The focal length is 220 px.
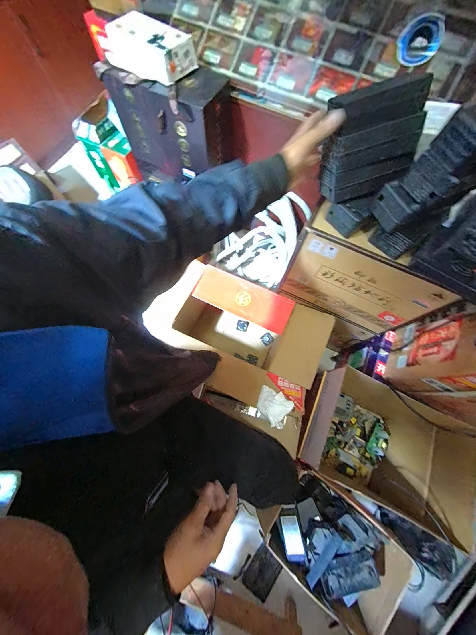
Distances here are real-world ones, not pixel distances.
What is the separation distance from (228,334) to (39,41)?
1.717 m

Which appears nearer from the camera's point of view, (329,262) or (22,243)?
(22,243)

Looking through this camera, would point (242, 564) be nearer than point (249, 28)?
No

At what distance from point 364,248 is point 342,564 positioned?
3.025 feet

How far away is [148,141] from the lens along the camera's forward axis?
0.828 meters

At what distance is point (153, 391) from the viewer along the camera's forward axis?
1.049 ft

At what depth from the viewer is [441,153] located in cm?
35.2

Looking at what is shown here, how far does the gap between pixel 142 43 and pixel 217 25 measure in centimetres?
26.0

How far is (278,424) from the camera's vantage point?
66.0cm

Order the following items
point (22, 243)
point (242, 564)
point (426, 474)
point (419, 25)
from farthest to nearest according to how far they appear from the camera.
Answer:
1. point (242, 564)
2. point (426, 474)
3. point (419, 25)
4. point (22, 243)

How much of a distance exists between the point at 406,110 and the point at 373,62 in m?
0.509

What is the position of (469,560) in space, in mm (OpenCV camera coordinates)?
(795, 831, 763)

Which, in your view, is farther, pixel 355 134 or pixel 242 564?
pixel 242 564

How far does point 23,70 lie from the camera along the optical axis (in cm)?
105.3

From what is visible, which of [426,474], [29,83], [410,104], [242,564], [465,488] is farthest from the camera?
[29,83]

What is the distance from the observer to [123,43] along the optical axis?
0.695 meters

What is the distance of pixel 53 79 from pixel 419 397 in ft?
7.148

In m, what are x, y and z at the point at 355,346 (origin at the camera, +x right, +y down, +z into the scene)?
(0.507, 0.125, 0.964)

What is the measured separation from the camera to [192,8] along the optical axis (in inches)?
28.10

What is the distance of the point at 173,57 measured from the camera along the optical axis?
2.085ft

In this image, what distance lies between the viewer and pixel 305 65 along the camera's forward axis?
2.233 feet

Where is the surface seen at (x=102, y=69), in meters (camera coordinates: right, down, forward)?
(-0.412, -0.754, 0.677)

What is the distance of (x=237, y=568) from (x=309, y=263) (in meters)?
1.049
